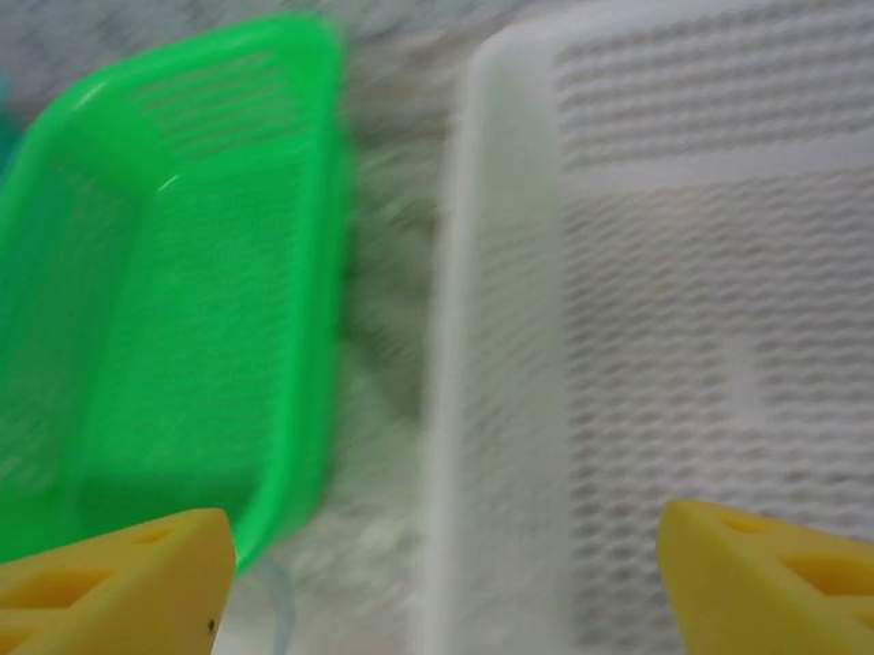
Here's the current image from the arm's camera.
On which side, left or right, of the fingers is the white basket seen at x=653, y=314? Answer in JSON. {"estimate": "right"}
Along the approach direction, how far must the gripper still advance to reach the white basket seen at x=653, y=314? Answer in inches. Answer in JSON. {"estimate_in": 8.0}
